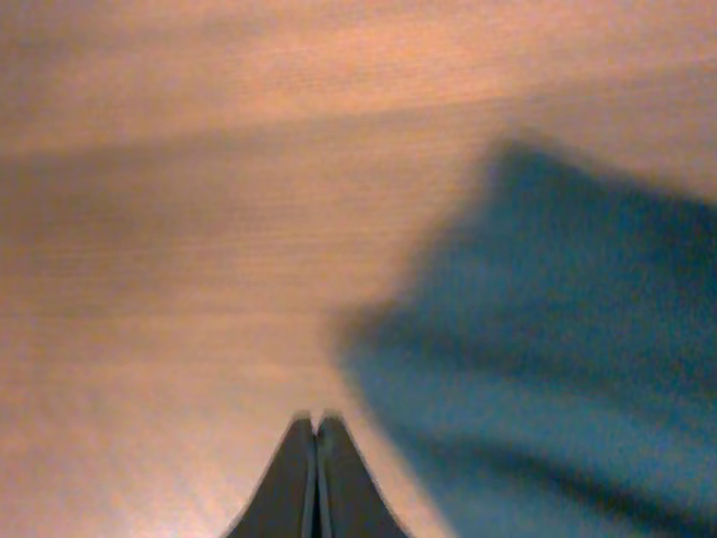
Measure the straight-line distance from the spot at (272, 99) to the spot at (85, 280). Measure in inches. 4.3
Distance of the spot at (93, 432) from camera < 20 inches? Yes.
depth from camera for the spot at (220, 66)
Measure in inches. 8.0
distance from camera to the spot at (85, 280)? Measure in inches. 7.8
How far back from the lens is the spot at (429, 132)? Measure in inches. 7.5
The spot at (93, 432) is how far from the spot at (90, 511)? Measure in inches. 1.2
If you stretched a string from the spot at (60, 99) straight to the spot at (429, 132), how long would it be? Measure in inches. 6.5
